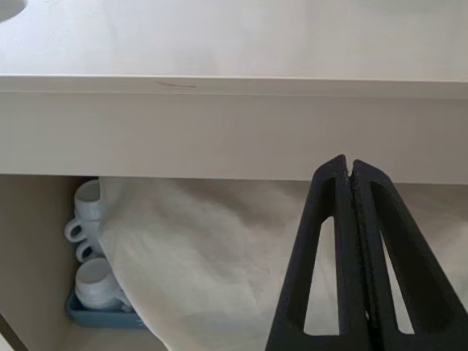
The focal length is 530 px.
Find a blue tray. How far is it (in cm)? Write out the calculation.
Location: (119, 320)
Edges: (66, 304), (137, 329)
Span in the image = √((137 - 66)² + (329 - 304)²) = 75 px
Actual span ≈ 11.1 cm
Depth = focal length · actual span / span in the image = 530 · 11.1 / 75 = 78.4 cm
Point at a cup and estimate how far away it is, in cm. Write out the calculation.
Location: (97, 290)
Edges: (83, 263), (108, 310)
Span in the image = √((108 - 83)² + (310 - 263)²) = 53 px
Actual span ≈ 7.9 cm
Depth = focal length · actual span / span in the image = 530 · 7.9 / 53 = 79.0 cm
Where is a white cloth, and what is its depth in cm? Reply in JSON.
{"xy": [197, 235], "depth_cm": 70.7}
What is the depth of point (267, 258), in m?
0.691
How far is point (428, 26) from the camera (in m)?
0.433
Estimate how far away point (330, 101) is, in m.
0.388
